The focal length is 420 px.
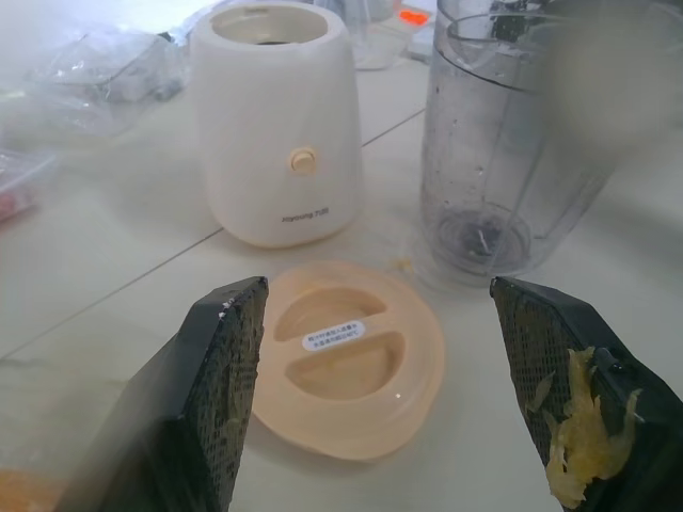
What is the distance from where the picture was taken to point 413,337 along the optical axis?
0.831 feet

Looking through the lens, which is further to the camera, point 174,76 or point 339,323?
point 174,76

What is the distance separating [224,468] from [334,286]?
0.225 m

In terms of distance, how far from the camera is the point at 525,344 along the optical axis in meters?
0.085

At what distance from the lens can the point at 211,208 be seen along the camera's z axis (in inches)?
13.91

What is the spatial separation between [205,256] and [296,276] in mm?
83

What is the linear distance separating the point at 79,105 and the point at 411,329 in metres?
0.430

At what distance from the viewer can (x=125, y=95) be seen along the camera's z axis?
482 mm

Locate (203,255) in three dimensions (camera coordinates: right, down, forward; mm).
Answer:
(-107, -1, 330)

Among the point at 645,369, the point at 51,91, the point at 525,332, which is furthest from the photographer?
the point at 51,91

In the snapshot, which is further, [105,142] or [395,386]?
[105,142]

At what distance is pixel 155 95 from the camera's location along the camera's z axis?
49.6 cm

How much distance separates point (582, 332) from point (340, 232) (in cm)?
28.8

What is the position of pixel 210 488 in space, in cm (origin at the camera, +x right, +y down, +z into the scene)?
(-1.9, 3.4, 6.2)

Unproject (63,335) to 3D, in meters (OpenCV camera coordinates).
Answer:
(-0.177, 0.051, 0.269)

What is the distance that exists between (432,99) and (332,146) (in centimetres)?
8.8

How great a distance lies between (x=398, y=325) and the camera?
260mm

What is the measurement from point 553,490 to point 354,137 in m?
0.285

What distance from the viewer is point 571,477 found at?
0.066 meters

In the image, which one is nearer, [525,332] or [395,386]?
[525,332]

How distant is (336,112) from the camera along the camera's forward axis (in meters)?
0.296

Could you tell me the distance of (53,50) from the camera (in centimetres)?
45.7

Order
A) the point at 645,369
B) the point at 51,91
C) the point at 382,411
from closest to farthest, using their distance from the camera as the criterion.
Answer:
1. the point at 645,369
2. the point at 382,411
3. the point at 51,91
